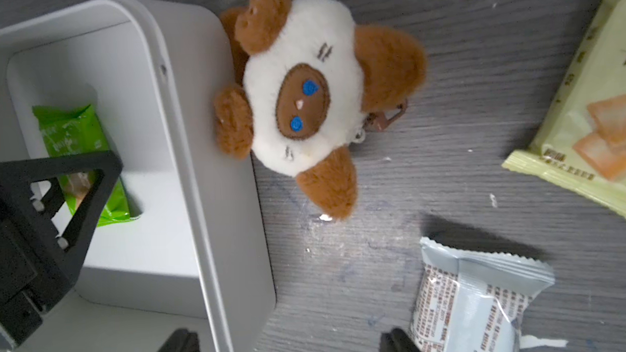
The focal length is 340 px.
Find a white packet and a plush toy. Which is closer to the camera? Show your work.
White packet: at (477, 292), depth ≈ 15.5 cm
Plush toy: at (324, 71), depth ≈ 13.3 cm
Comparison: 13.3 < 15.5
Closer to the camera: plush toy
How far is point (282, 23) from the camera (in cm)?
13.6
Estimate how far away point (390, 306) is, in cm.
19.1
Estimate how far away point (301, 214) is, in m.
0.195
